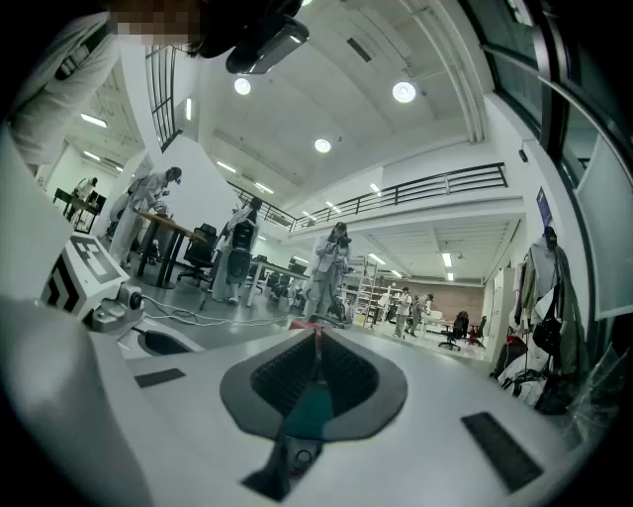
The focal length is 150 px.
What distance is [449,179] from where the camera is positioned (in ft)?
8.01

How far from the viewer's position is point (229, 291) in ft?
6.79

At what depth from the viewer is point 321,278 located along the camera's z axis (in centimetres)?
193.1
